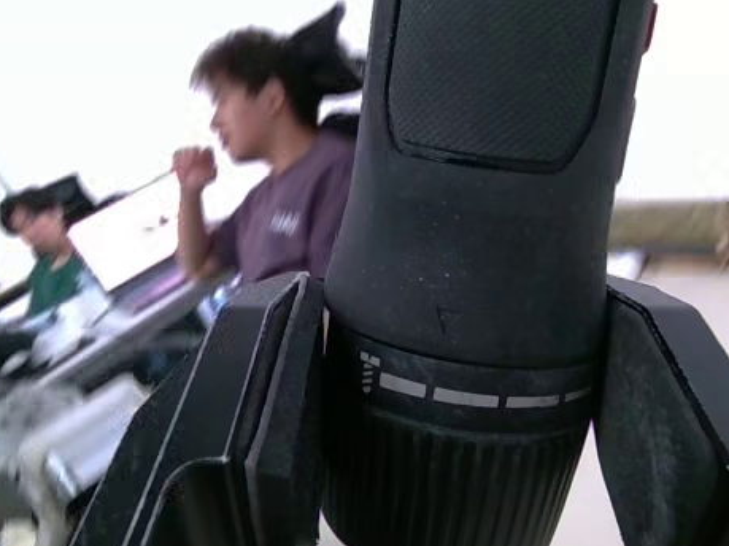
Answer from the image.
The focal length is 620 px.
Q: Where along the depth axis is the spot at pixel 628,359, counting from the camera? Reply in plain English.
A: Its depth is about 7.5 cm.
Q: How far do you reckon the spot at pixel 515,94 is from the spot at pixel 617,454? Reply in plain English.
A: They're about 4.7 cm apart.
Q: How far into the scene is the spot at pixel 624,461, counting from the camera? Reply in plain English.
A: Approximately 7.5 cm.
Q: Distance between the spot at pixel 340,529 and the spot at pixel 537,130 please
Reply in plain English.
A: It comes to 6.2 cm.
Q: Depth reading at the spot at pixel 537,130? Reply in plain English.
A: I'd estimate 6.8 cm.
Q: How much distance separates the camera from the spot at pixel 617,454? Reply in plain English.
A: About 7.8 cm from the camera.
